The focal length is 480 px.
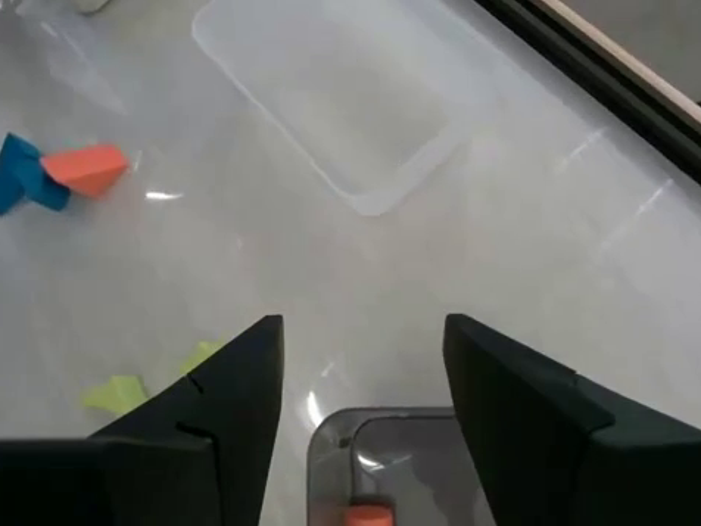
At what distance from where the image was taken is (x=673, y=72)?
1.207 meters

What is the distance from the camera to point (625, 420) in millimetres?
64

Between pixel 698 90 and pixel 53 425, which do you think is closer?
pixel 53 425

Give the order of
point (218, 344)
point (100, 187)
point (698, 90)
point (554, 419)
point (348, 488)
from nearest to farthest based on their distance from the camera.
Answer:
point (554, 419)
point (348, 488)
point (218, 344)
point (100, 187)
point (698, 90)

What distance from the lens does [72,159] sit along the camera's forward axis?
35.4 cm

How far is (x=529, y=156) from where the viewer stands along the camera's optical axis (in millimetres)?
337

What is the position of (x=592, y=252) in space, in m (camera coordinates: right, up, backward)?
(0.156, 0.007, -0.317)

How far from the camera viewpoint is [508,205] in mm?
331

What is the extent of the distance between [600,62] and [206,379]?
0.362m

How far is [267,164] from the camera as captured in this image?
14.35 inches

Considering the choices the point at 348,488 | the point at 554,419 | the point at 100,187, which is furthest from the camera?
the point at 100,187

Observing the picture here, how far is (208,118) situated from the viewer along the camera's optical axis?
381 mm

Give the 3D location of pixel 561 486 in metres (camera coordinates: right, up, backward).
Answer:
(0.029, -0.030, -0.066)

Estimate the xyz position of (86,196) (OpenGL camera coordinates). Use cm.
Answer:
(-21.6, 5.4, -38.0)

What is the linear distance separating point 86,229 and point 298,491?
0.258m

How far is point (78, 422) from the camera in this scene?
34.0 centimetres

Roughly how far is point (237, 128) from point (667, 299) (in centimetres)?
32.1

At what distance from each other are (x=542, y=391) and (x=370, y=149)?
30.2 cm

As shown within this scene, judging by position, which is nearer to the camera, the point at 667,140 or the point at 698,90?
the point at 667,140

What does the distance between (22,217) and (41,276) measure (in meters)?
0.058

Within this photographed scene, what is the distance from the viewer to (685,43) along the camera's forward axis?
1219 mm

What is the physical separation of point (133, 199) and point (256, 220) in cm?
10.6

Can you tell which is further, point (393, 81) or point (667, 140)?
point (393, 81)
